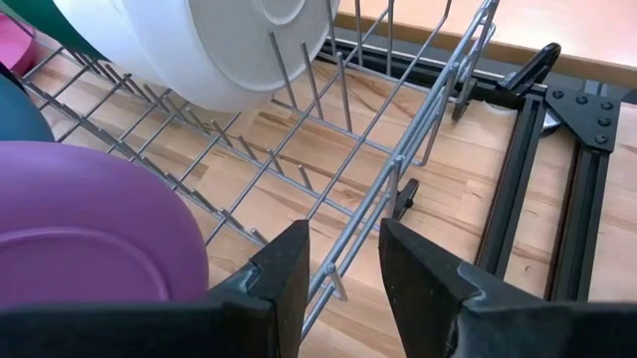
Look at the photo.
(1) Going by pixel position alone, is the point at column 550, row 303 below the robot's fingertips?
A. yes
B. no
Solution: A
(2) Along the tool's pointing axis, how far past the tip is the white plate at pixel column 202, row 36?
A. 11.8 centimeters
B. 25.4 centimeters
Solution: A
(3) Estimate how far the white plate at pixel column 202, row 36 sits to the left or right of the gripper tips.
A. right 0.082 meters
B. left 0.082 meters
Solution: B
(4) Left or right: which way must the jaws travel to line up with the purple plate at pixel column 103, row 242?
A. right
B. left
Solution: B
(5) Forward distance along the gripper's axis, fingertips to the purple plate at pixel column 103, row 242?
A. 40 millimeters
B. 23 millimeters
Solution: A
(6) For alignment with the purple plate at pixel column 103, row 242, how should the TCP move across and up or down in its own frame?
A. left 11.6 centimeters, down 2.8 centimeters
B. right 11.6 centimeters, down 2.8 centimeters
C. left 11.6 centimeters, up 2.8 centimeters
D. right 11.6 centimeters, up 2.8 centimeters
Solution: A
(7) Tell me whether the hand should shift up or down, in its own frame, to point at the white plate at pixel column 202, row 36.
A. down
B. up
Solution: B
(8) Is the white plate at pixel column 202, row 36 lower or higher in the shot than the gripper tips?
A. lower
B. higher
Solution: B
